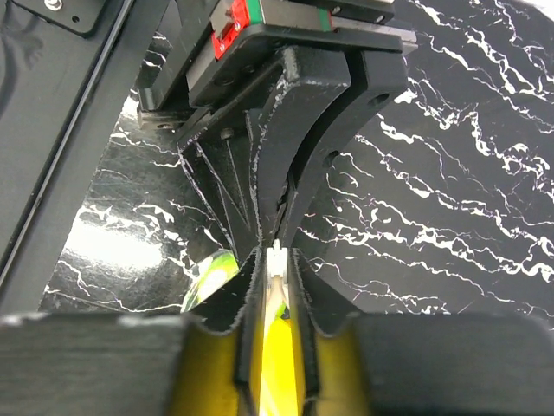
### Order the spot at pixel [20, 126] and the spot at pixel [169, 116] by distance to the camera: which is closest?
The spot at pixel [169, 116]

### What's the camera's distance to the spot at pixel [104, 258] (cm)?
32.6 centimeters

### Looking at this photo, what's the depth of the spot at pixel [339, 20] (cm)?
10.3 centimeters

